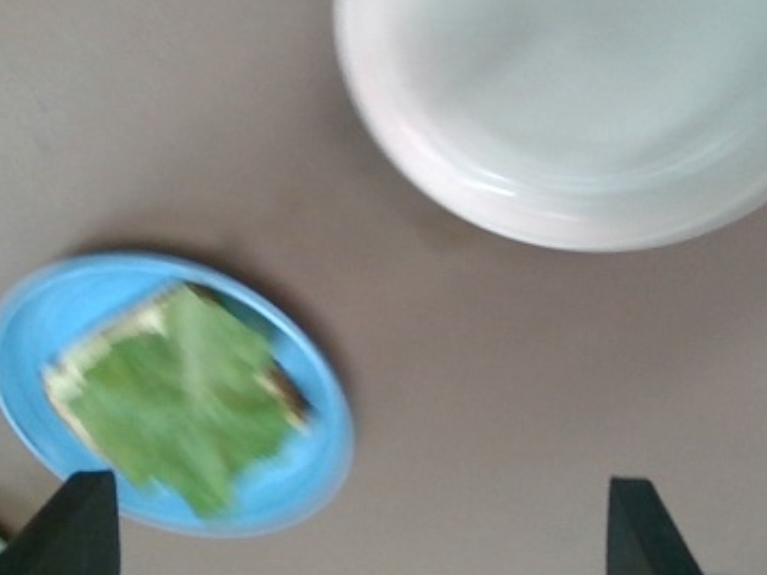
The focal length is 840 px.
lateral correction for the blue plate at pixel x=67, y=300: left
the blue plate forward distance from tips along the gripper's axis: 10.6 in
